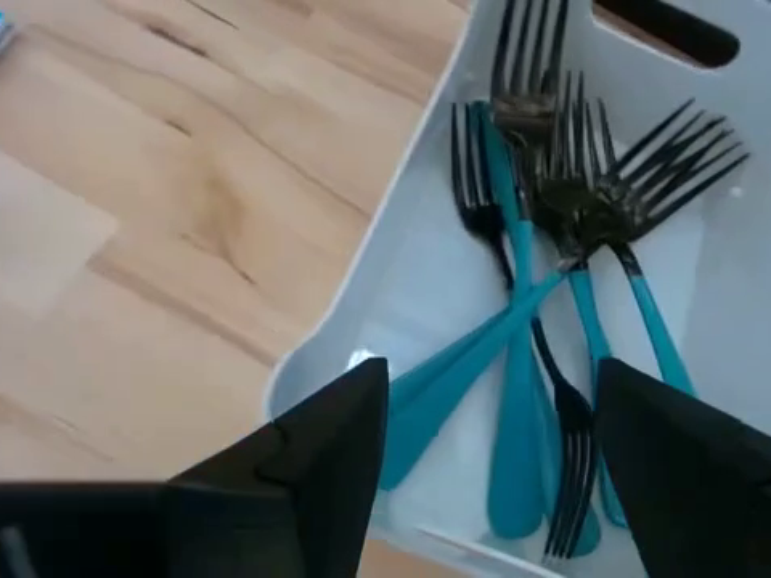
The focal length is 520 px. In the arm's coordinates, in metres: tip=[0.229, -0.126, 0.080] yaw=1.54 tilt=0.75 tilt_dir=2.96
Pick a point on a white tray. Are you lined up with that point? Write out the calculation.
White tray: pixel (757, 257)
Where the gripper would land if lowered straight down: (444, 426)
Error right in the image ≈ 0.111 m
Error up in the image ≈ 0.059 m
Image right, in the arm's axes = (cos(yaw), sin(yaw)) = (cos(1.54), sin(1.54)) = (0.031, 1.000)
Image up, in the arm's axes = (-sin(yaw), cos(yaw)) = (-1.000, 0.031)
Move = error right * image right + error up * image up = 0.111 * (0.031, 1.000) + 0.059 * (-1.000, 0.031) = (-0.056, 0.113) m
Goal = tip + move = (0.229, -0.126) + (-0.056, 0.113) = (0.173, -0.013) m
Distance to move = sqrt((-0.056)^2 + 0.113^2) = 0.126 m
Lined up (within 0.02 m)? 0.126 >= 0.02, so no
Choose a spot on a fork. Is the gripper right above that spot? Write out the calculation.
Fork: pixel (572, 537)
Where the gripper would land if lowered straight down: (444, 426)
Error right in the image ≈ 0.045 m
Error up in the image ≈ -0.036 m
Image right, in the arm's axes = (cos(yaw), sin(yaw)) = (cos(1.54), sin(1.54)) = (0.031, 1.000)
Image up, in the arm's axes = (-sin(yaw), cos(yaw)) = (-1.000, 0.031)
Move = error right * image right + error up * image up = 0.045 * (0.031, 1.000) + (-0.036) * (-1.000, 0.031) = (0.037, 0.044) m
Goal = tip + move = (0.229, -0.126) + (0.037, 0.044) = (0.266, -0.082) m
Distance to move = sqrt(0.037^2 + 0.044^2) = 0.057 m
Lined up (within 0.02 m)? 0.057 >= 0.02, so no
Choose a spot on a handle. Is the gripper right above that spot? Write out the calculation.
Handle: pixel (415, 419)
Where the gripper would land if lowered straight down: (444, 426)
Error right in the image ≈ -0.011 m
Error up in the image ≈ 0.003 m
Image right, in the arm's axes = (cos(yaw), sin(yaw)) = (cos(1.54), sin(1.54)) = (0.031, 1.000)
Image up, in the arm's axes = (-sin(yaw), cos(yaw)) = (-1.000, 0.031)
Move = error right * image right + error up * image up = -0.011 * (0.031, 1.000) + 0.003 * (-1.000, 0.031) = (-0.003, -0.011) m
Goal = tip + move = (0.229, -0.126) + (-0.003, -0.011) = (0.226, -0.137) m
Distance to move = sqrt((-0.003)^2 + (-0.011)^2) = 0.011 m
Lined up (within 0.02 m)? 0.011 < 0.02, so yes
